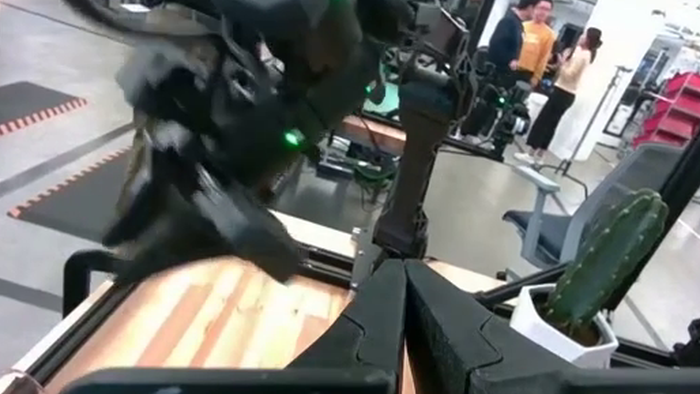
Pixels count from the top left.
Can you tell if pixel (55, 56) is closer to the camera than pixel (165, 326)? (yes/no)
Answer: No.
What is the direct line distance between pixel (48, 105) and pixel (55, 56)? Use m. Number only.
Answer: 1.19
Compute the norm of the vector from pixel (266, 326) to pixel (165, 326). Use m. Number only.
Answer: 0.14
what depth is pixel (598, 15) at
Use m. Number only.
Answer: 4.62
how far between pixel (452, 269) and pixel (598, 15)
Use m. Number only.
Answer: 4.90
